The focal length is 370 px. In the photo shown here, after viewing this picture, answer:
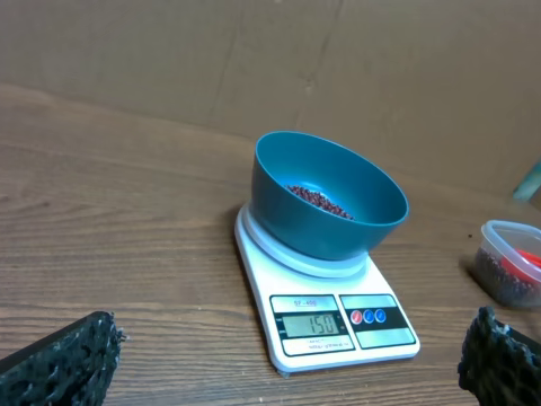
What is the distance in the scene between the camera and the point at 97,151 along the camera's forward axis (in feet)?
1.47

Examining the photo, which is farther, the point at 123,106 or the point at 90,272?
the point at 123,106

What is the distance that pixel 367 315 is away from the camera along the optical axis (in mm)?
337

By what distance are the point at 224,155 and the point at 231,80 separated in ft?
0.41

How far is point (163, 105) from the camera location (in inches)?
22.89

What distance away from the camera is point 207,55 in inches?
21.78

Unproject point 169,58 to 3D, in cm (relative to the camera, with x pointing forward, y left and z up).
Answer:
(54.2, 14.6, 21.1)

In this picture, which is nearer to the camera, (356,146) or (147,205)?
(147,205)

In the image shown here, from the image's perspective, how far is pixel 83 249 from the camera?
1.044 ft

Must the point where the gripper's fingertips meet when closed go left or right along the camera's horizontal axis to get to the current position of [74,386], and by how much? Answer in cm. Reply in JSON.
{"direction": "left", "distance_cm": 4.9}

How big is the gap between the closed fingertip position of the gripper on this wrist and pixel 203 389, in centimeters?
18.9

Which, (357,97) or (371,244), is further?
(357,97)

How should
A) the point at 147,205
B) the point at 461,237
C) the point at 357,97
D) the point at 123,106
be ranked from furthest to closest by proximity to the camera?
the point at 357,97 > the point at 461,237 > the point at 123,106 > the point at 147,205

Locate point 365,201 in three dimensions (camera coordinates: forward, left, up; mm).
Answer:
(427, -113, 2)

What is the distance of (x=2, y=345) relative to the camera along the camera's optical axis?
0.24m

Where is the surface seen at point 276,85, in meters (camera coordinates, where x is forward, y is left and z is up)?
(0.606, -0.011, 0.195)

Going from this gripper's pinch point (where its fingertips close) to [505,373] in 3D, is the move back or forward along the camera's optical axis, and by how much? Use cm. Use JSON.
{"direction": "back", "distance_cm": 1.9}

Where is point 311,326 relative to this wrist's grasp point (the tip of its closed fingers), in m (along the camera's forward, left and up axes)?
(0.211, -0.029, -0.070)

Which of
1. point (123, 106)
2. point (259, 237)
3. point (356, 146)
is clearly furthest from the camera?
point (356, 146)

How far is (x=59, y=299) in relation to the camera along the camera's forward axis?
272 millimetres

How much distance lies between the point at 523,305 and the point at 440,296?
0.447 ft

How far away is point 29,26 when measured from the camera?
481mm

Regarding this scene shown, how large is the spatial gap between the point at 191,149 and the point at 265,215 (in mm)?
242

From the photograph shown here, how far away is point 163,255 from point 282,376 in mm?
150

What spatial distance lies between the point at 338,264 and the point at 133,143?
313mm

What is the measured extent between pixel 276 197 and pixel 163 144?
0.858 ft

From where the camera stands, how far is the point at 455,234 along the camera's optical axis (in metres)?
0.61
